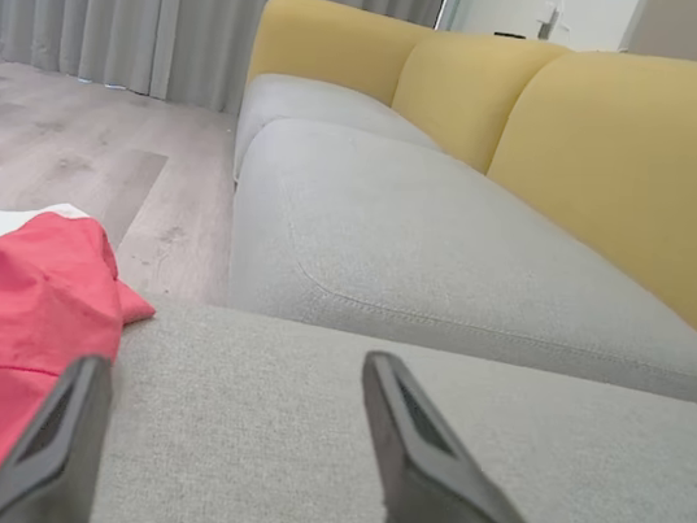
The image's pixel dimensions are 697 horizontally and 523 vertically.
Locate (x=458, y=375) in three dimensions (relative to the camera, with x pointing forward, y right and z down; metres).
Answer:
(0.454, 0.075, 0.080)

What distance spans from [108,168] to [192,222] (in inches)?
18.87

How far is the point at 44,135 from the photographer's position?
2.16 metres

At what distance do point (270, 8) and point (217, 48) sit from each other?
835 millimetres

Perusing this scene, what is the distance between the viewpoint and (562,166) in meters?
1.42

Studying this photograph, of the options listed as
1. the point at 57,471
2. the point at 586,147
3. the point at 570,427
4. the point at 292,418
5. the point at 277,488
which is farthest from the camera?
the point at 586,147

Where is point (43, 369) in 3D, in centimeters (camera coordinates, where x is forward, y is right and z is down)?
(22.9, -11.8, 4.1)

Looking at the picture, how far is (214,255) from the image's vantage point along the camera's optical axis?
159.0cm

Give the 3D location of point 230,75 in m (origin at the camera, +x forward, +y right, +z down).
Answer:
(3.597, -0.664, -1.037)

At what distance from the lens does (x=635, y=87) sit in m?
1.29

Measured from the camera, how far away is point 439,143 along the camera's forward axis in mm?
2111

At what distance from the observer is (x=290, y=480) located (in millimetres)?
281

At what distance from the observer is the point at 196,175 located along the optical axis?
7.353 feet

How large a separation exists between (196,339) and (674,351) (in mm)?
604

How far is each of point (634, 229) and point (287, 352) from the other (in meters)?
0.89

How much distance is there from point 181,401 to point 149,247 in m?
1.26

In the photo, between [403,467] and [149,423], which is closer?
[403,467]

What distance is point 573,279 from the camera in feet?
2.81

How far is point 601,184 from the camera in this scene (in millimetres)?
1272

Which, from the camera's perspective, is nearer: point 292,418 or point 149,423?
point 149,423

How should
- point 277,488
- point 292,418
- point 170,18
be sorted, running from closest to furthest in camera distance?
point 277,488 → point 292,418 → point 170,18

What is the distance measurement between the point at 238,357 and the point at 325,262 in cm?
34.2

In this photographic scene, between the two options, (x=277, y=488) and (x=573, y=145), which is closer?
(x=277, y=488)
